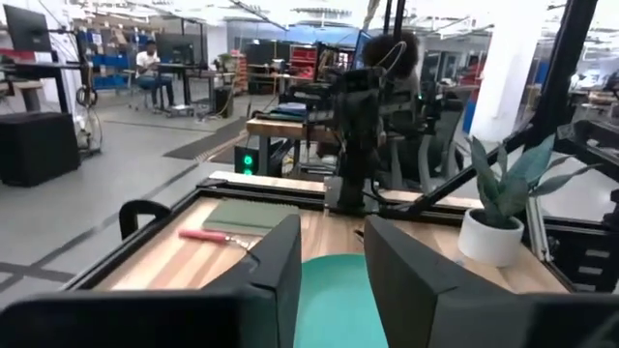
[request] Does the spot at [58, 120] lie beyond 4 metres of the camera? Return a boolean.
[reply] false
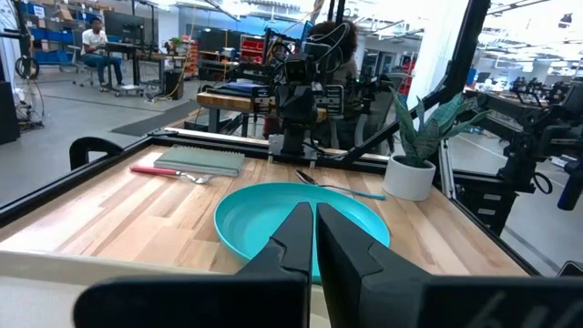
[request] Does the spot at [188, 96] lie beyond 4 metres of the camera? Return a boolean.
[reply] true
